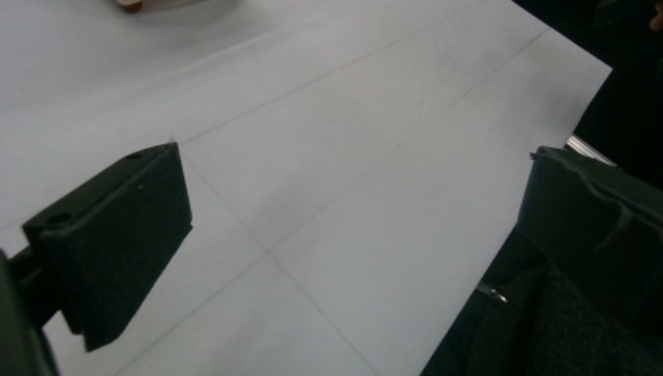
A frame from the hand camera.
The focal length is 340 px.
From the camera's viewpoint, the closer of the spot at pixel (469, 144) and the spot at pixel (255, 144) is the spot at pixel (255, 144).
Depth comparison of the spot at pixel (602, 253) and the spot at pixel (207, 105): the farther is the spot at pixel (207, 105).
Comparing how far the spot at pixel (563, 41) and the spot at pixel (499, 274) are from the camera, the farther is the spot at pixel (563, 41).
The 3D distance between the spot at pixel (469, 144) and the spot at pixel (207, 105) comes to 23 cm.
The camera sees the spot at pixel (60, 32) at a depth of 24 cm.
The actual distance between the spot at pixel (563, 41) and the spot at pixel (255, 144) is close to 50 cm.
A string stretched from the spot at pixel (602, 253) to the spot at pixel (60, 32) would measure 33 cm.
